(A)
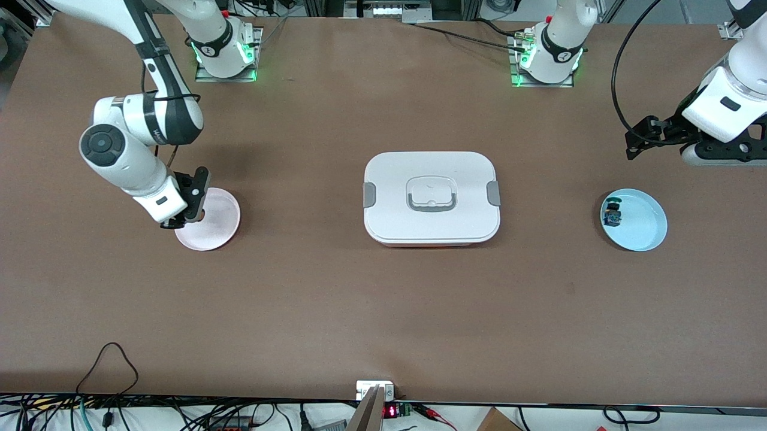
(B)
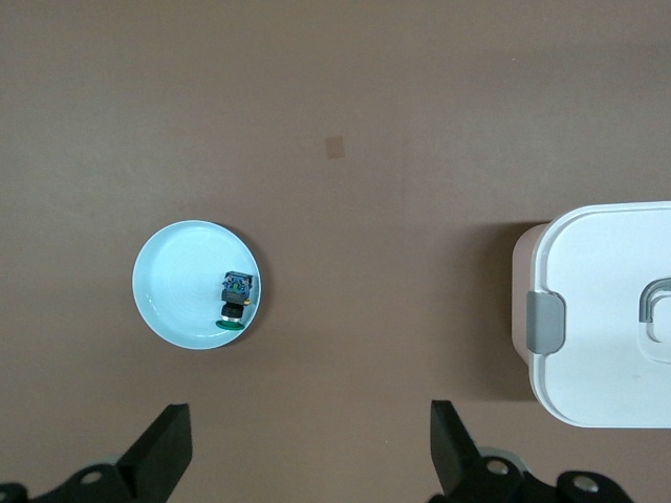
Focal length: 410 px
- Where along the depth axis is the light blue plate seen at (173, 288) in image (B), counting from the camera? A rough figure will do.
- 0.59 meters
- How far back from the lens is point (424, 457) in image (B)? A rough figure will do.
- 0.59 meters
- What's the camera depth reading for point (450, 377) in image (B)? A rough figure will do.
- 0.58 meters
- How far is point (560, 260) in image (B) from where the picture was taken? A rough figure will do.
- 0.41 meters
